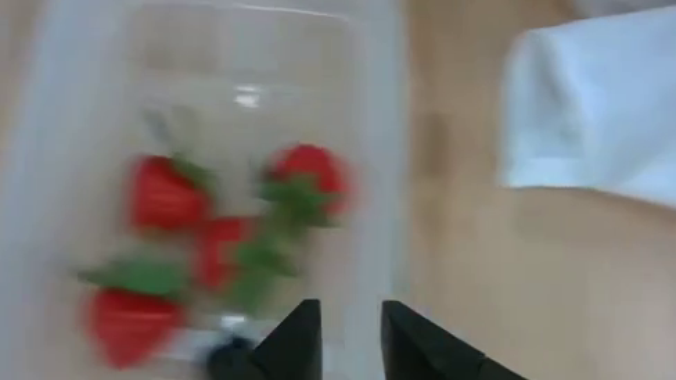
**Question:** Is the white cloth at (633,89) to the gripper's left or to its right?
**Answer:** right

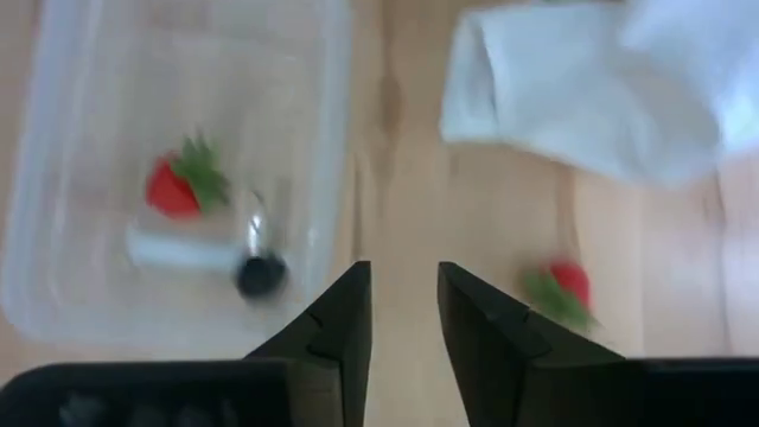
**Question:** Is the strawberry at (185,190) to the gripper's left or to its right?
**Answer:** left

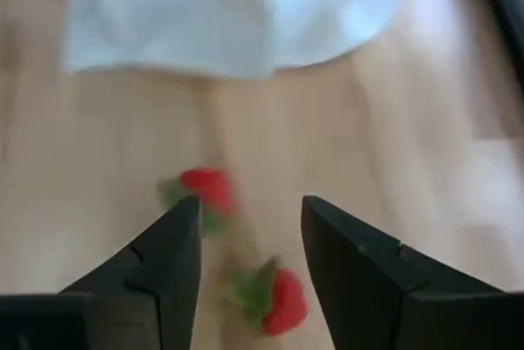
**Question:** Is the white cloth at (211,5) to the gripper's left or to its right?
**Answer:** left

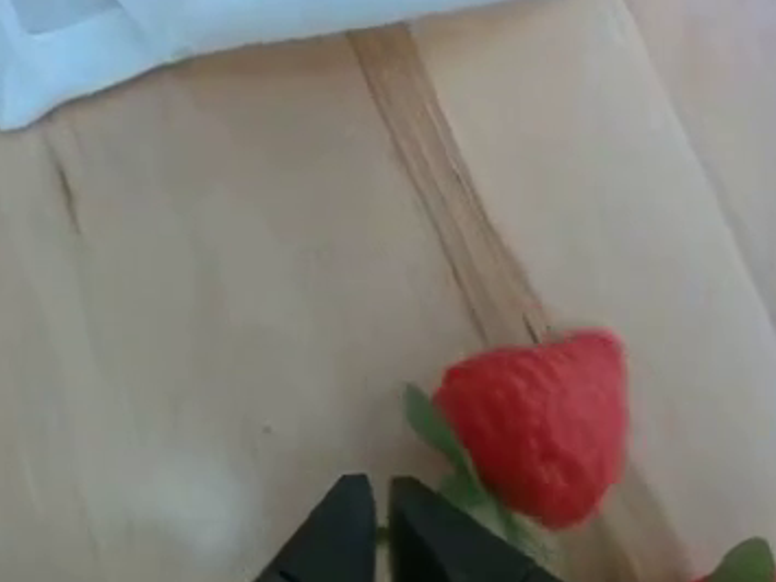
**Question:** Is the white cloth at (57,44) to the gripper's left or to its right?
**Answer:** left

